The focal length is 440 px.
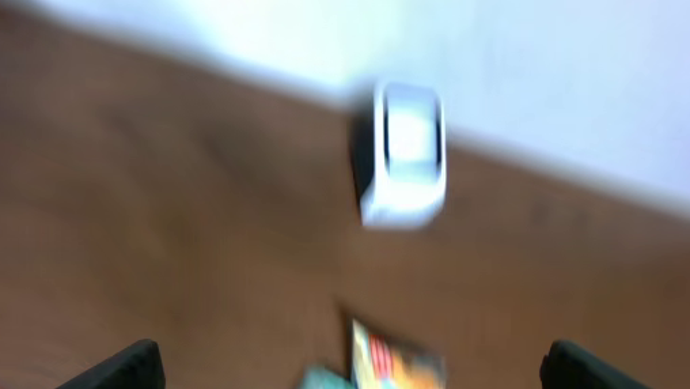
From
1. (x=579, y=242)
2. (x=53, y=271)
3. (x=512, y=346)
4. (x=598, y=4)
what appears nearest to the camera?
(x=53, y=271)

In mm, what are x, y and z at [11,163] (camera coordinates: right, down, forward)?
(-281, -26, 371)

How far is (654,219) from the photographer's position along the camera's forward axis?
2.382 feet

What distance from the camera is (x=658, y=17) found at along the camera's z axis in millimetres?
422

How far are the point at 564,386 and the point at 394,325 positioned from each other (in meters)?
0.379

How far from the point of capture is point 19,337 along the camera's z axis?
0.321 m

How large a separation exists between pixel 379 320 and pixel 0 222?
340 mm

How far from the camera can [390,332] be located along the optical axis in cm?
44.1

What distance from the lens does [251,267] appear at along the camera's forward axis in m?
0.416

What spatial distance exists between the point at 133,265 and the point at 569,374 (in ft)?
1.218

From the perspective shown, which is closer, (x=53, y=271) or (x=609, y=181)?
(x=53, y=271)

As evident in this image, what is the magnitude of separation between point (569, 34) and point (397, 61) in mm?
174

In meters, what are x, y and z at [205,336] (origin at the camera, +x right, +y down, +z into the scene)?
(-0.119, 0.121, 0.373)

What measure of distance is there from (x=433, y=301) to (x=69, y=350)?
0.340 m

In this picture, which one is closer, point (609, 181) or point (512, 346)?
point (512, 346)

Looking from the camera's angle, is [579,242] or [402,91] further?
[579,242]

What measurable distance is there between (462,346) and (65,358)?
1.203 ft

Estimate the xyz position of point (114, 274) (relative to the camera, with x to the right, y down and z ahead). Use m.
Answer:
(-0.192, 0.067, 0.366)

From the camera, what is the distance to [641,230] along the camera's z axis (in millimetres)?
697

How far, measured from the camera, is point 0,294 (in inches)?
12.92

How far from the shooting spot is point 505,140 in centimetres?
60.1

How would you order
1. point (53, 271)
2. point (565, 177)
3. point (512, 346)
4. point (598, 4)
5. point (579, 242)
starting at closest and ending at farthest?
point (53, 271) < point (598, 4) < point (512, 346) < point (579, 242) < point (565, 177)

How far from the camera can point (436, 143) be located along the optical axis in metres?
0.477
